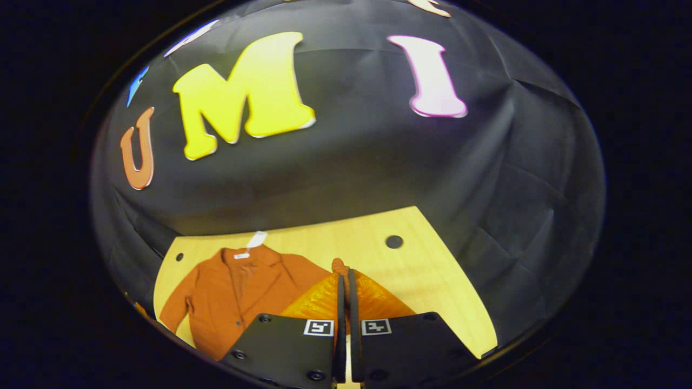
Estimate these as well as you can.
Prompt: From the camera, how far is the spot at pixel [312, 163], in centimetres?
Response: It's roughly 39.9 centimetres from the lens.

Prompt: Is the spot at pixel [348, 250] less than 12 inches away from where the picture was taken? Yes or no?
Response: No

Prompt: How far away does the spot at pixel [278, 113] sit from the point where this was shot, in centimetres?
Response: Roughly 30.0 centimetres from the viewpoint.

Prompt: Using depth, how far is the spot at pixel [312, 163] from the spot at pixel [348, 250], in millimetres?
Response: Estimated: 290 millimetres.

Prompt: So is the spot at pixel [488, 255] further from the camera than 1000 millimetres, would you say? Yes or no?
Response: No

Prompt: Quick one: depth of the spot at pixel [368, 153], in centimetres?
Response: Estimated at 40.6 centimetres.

